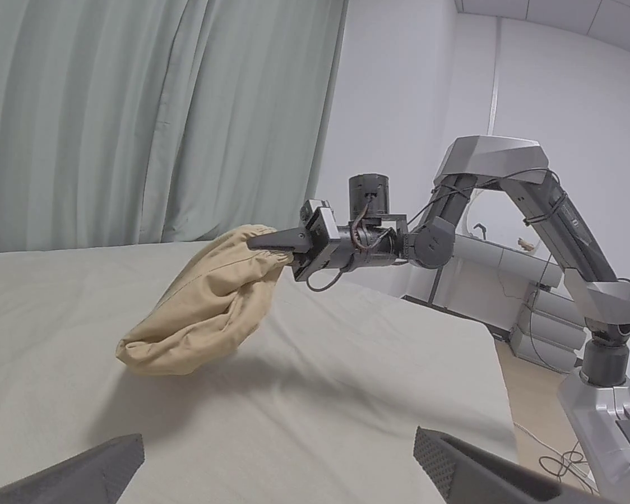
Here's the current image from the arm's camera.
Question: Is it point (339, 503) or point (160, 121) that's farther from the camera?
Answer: point (160, 121)

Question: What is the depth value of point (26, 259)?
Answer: 67.4 centimetres

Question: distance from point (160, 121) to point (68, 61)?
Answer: 46.7 centimetres

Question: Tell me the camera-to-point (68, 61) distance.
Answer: 72.9 centimetres

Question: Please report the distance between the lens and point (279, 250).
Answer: 33.9 centimetres

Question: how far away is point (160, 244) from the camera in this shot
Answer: 126.4 centimetres

